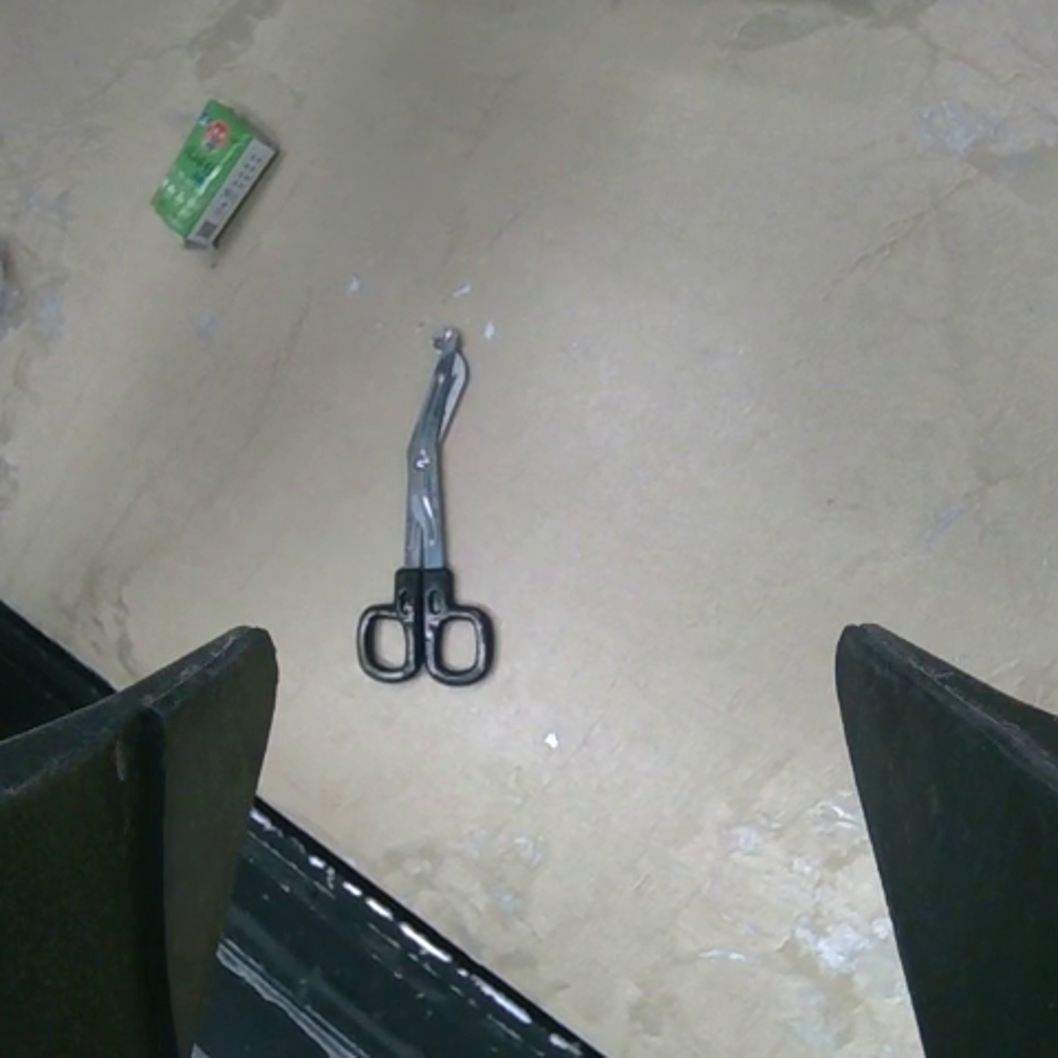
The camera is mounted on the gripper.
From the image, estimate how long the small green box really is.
about 5.9 centimetres
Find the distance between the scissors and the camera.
about 39.5 centimetres
